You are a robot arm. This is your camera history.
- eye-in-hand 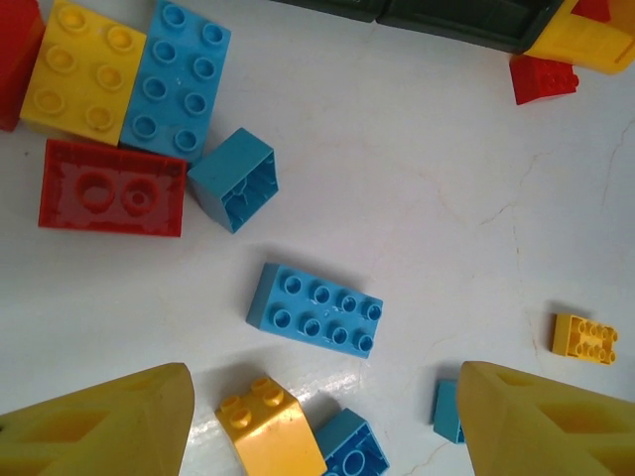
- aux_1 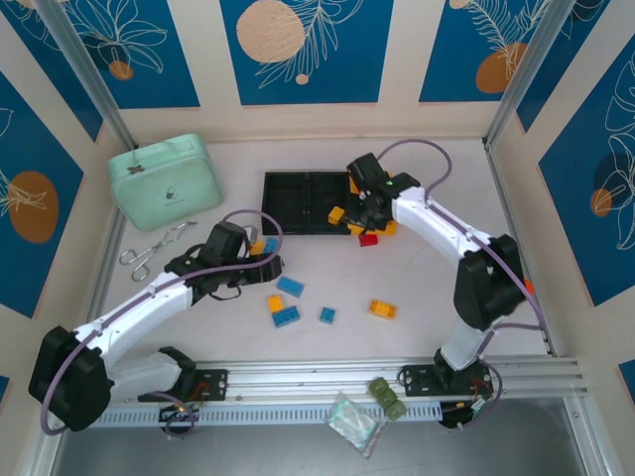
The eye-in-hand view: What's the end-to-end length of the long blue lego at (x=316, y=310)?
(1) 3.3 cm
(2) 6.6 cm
2
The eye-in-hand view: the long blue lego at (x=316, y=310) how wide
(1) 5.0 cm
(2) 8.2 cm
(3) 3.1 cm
3
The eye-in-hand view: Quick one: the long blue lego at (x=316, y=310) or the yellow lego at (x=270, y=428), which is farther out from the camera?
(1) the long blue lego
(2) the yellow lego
1
